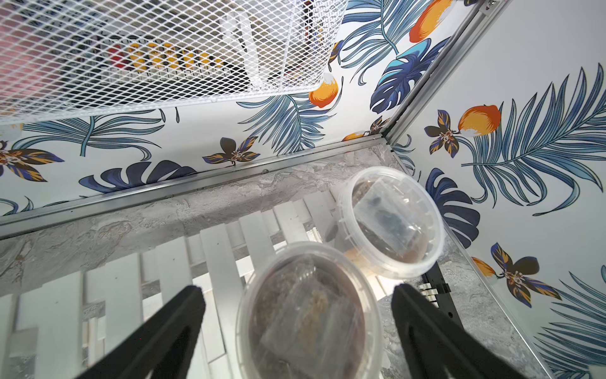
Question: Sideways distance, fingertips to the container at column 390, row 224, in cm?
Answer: 5.9 cm right

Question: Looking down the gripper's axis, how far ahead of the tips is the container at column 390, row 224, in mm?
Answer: 47 mm

